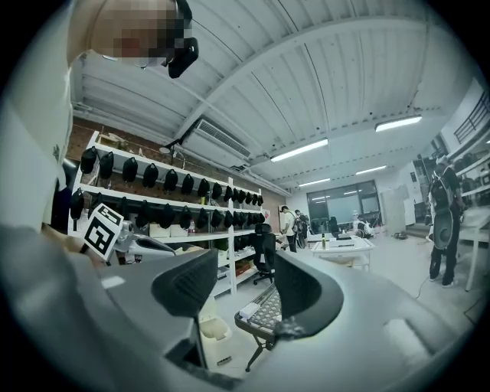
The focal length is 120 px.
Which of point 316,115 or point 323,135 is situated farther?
point 323,135

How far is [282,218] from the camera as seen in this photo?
4.689 meters

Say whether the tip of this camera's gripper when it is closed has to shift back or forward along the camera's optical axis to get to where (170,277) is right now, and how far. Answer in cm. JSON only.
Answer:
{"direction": "back", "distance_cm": 5.5}

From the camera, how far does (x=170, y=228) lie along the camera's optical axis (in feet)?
3.800

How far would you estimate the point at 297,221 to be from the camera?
284.1cm

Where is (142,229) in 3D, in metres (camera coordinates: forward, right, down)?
(0.907, -1.079, 0.367)

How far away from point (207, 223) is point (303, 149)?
2351 millimetres

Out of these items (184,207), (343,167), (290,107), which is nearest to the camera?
(184,207)

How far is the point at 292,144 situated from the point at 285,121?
2.300ft

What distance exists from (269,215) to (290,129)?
2.055 meters

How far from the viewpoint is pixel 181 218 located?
1176 millimetres

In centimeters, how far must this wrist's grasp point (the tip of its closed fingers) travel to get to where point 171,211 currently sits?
127.1

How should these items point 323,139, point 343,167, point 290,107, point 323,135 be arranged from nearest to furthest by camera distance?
point 290,107, point 323,139, point 323,135, point 343,167

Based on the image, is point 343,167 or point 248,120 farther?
point 343,167

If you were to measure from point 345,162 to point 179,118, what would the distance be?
4553 millimetres

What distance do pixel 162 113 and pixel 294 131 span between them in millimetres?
2397

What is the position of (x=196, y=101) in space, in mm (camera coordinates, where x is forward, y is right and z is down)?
(1326, -754, -1365)

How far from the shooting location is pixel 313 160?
303.5 centimetres

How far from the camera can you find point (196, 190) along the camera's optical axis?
2.101m

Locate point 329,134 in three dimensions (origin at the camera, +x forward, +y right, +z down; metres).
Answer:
(1.860, 1.654, -1.175)

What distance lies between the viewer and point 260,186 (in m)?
4.087

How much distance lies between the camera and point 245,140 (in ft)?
7.485

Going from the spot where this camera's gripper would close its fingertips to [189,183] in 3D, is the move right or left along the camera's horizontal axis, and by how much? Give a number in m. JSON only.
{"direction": "left", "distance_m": 0.707}

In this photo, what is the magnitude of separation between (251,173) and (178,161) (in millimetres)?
1787

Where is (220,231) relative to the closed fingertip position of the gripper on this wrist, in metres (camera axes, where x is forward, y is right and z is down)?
(1.901, -0.486, 0.657)

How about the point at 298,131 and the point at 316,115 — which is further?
the point at 298,131

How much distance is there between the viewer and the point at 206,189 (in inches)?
59.12
